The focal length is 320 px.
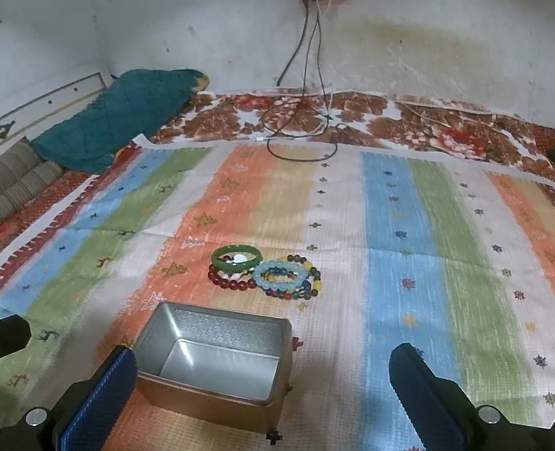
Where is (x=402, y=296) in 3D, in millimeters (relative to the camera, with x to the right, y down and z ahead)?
(165, 89, 388)

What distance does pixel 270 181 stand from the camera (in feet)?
2.151

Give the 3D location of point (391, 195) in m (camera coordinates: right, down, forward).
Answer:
(0.222, -0.061, 0.598)

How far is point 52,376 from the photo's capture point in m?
0.282

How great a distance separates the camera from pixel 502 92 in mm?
861

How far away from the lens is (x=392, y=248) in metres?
0.465

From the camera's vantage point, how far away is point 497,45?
2.552 feet

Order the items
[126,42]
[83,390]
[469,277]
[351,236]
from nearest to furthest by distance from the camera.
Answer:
[83,390] < [469,277] < [351,236] < [126,42]

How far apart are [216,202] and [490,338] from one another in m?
0.510

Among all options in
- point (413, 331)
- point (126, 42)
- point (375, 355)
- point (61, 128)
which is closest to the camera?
point (375, 355)

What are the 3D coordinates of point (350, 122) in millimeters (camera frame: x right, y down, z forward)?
(218, -312, 911)

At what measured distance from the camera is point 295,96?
41.74 inches

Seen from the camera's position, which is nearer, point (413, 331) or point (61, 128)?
point (413, 331)

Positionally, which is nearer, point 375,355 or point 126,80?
point 375,355

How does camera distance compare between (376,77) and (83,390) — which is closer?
(83,390)

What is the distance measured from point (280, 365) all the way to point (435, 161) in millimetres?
692

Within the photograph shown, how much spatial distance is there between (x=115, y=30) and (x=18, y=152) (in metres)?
0.704

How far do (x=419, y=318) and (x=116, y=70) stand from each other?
57.32 inches

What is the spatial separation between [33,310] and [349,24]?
1150 millimetres

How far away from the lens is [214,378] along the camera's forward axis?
30.1cm

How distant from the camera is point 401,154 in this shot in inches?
30.07

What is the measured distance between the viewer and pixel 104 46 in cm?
111.5

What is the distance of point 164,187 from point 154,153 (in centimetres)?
24.2
